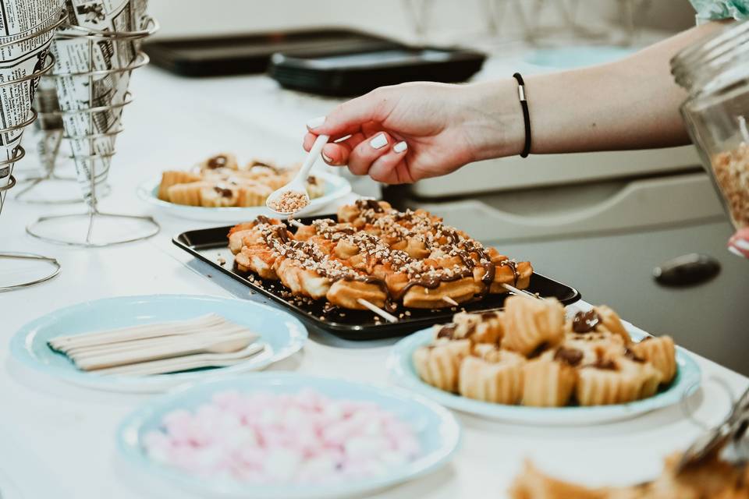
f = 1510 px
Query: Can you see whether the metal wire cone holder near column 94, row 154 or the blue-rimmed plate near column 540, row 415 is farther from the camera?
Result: The metal wire cone holder is further away.
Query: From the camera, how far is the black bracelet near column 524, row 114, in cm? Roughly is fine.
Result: Somewhere near 131 centimeters.
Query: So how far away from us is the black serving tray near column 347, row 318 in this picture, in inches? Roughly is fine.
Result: It's about 43 inches away.
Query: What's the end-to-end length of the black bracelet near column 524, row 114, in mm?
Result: I'd guess 72 millimeters.
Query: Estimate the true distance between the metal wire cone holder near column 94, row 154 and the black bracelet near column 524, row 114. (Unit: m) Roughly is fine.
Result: Close to 0.37 meters.
